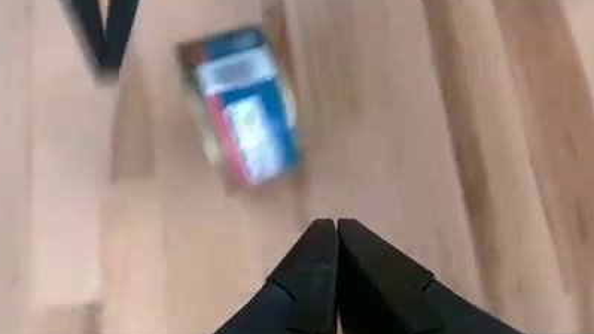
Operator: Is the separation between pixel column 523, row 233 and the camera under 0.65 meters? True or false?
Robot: true
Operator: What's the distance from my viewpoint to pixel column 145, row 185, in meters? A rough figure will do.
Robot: 0.30 meters
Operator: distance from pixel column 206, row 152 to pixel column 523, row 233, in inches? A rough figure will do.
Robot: 8 inches
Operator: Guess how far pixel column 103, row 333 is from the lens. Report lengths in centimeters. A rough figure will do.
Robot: 28 centimeters
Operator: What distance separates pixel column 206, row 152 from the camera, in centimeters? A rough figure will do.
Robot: 30 centimeters
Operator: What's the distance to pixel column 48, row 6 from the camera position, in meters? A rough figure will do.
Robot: 0.33 meters
